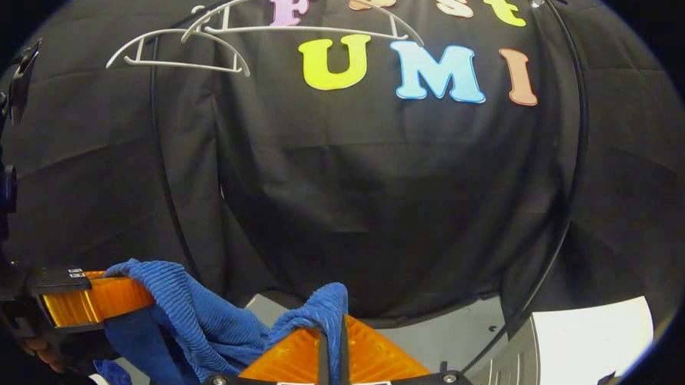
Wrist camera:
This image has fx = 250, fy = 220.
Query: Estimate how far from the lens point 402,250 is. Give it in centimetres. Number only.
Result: 99.0
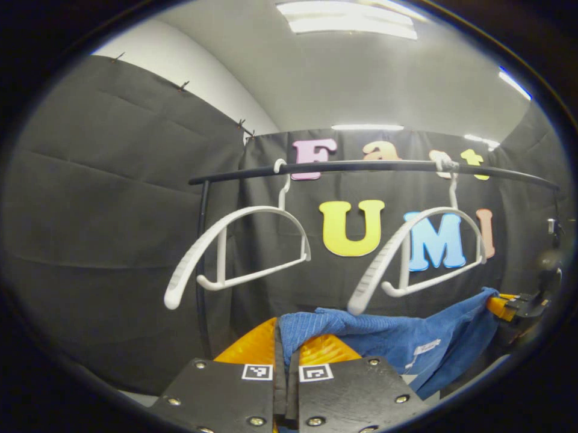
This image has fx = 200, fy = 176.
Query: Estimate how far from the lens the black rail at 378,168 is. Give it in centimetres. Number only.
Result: 26.6
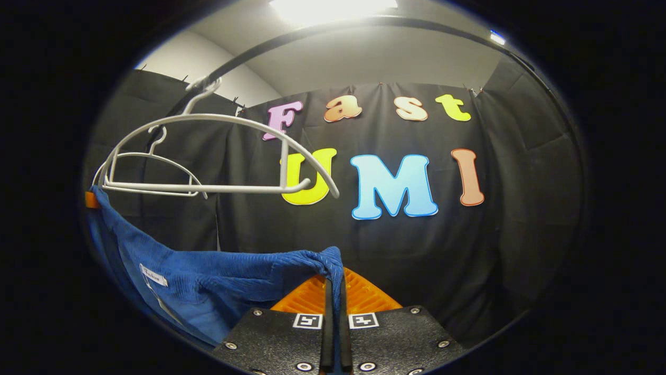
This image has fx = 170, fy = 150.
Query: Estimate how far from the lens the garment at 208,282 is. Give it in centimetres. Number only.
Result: 11.7
